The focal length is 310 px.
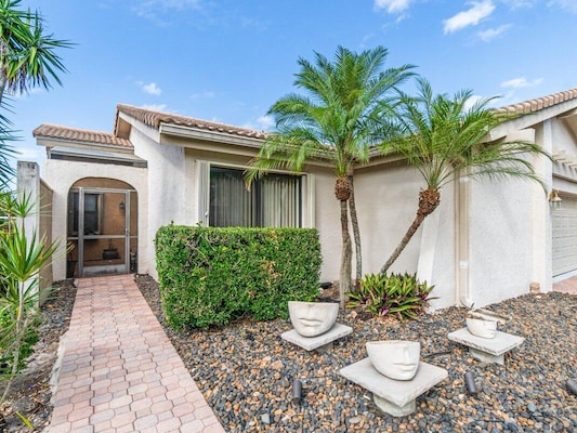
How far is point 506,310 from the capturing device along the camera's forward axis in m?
8.20

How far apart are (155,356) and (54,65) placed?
1132cm

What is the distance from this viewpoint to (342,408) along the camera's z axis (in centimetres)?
412

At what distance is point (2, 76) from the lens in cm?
1084

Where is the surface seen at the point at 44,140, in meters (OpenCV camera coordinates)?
(-10.27, -3.25, 13.78)

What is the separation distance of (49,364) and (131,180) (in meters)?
8.54

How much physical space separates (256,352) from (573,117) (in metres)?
15.1

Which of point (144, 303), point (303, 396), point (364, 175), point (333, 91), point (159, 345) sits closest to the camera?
point (303, 396)

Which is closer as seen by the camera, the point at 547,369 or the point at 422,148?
the point at 547,369

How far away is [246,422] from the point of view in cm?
401

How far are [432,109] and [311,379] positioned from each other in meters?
6.32

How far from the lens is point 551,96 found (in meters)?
9.55

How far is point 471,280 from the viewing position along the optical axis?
8.13 m

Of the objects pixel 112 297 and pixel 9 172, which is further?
pixel 9 172

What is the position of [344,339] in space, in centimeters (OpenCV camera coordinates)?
(119, 255, 626)

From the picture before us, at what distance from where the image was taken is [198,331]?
274 inches

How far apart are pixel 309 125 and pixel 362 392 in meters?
6.00

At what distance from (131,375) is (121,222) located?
30.3ft

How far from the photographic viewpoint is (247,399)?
4.46 m

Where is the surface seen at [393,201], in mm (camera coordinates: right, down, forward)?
(3687, -516, 10391)

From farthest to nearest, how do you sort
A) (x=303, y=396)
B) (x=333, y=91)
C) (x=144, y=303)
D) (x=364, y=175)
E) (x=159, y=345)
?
1. (x=364, y=175)
2. (x=144, y=303)
3. (x=333, y=91)
4. (x=159, y=345)
5. (x=303, y=396)

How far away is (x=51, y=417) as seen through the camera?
4.31 m

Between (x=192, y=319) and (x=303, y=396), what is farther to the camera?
(x=192, y=319)
